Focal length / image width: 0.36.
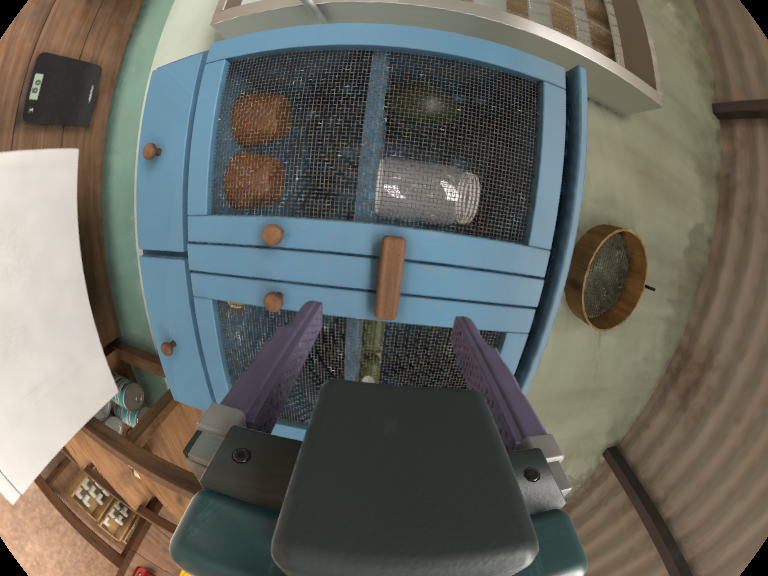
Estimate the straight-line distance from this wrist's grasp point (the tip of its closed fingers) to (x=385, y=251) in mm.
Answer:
88

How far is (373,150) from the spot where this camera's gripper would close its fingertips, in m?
0.168

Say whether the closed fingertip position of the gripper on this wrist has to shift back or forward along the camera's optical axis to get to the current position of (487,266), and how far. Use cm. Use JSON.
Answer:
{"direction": "forward", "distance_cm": 8.9}

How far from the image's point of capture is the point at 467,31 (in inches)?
11.41

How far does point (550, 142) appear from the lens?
0.700 feet

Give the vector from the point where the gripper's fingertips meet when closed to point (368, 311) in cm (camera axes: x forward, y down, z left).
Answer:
(10.7, 0.3, 1.8)

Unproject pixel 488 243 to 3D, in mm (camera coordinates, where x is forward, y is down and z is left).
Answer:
(249, -43, -100)

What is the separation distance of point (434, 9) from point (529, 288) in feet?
1.345

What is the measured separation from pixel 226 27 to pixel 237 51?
23.4 centimetres

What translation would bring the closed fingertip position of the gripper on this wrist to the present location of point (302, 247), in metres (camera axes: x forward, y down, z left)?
(0.088, -0.059, 0.081)

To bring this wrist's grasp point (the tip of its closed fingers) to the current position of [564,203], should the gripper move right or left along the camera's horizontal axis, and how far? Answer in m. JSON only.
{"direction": "right", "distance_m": 0.192}

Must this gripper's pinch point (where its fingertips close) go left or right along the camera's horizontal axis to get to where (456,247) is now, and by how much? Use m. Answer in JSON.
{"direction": "right", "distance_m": 0.066}

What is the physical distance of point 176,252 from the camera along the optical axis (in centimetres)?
27.5

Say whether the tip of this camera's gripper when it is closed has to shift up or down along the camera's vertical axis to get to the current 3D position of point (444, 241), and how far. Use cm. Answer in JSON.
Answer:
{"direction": "up", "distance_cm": 6.4}

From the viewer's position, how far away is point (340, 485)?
27 mm

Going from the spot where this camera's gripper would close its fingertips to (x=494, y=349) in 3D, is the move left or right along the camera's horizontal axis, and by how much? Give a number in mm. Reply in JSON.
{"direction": "right", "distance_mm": 52}

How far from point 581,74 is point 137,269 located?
0.939 meters

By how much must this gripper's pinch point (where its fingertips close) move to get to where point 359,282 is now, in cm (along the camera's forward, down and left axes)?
(9.7, -2.6, 2.6)

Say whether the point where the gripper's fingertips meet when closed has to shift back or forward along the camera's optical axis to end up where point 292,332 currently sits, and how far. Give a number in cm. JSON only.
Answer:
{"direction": "back", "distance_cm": 4.4}

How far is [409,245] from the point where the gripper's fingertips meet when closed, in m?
0.106
